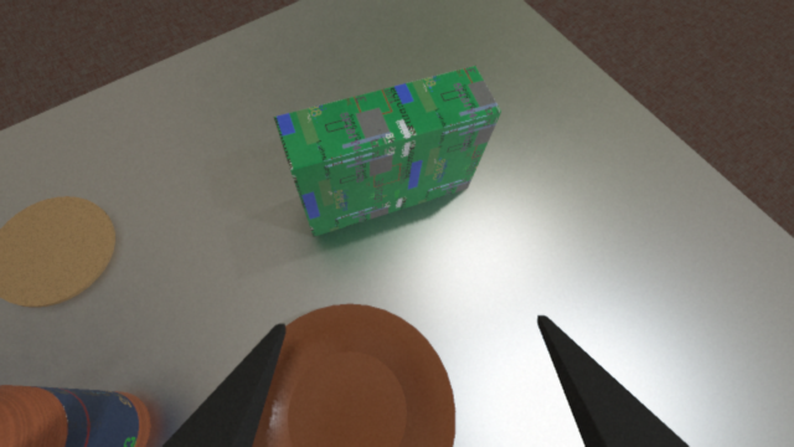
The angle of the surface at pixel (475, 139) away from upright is 0 deg.
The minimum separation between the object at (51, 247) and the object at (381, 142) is 14.4 cm.
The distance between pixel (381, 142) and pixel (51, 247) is 26.7 cm.
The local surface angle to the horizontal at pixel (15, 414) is 65 deg.
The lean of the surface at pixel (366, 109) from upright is 90 deg.
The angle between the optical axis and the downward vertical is 24 deg.
